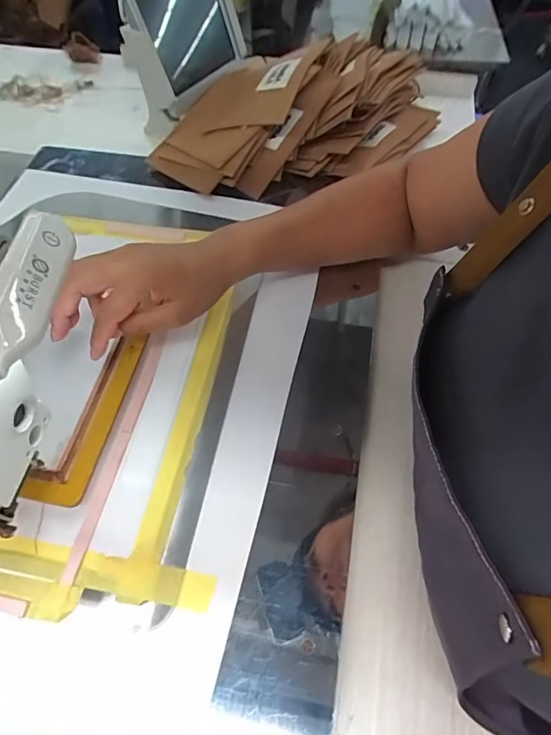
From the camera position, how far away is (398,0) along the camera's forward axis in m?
1.375

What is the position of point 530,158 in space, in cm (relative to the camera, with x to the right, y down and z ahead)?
(15.9, -13.0, 27.7)

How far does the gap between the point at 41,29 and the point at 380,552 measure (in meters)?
2.105

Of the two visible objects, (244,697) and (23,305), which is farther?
(244,697)

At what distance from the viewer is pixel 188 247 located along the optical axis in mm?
375

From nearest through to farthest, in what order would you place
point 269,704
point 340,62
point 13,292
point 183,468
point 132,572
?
1. point 13,292
2. point 269,704
3. point 132,572
4. point 183,468
5. point 340,62

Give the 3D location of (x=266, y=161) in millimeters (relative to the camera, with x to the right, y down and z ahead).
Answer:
(-10, -243, 524)

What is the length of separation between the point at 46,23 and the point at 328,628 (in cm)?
209.0

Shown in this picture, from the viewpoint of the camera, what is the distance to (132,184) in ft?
1.754

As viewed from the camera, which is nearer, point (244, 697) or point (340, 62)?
point (244, 697)

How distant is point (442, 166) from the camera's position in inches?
15.63

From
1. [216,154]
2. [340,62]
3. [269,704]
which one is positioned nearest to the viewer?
[269,704]

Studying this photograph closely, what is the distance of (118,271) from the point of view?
343 mm

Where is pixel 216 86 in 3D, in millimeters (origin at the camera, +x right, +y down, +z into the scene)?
(-79, -375, 592)

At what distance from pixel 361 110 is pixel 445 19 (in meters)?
1.259

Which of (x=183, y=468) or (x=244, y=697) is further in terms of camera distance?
(x=183, y=468)

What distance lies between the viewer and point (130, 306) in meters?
0.343

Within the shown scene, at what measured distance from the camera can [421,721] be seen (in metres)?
0.291

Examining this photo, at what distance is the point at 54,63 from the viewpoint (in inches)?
30.13

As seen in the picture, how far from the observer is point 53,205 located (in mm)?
523

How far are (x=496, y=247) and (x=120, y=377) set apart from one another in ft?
1.006

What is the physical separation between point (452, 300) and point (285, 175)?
12.13 inches

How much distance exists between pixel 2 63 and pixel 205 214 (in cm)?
62.3
